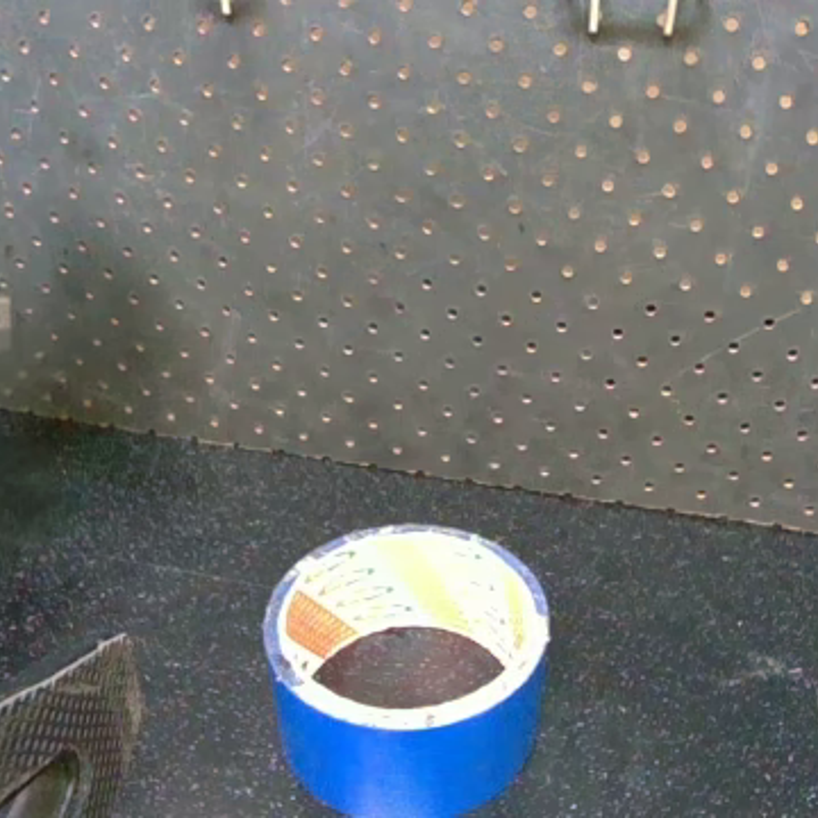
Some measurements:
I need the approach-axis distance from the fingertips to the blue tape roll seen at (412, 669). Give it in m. 0.131 m
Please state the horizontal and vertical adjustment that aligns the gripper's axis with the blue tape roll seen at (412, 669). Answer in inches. Left by 1.2 in, then down by 5.8 in
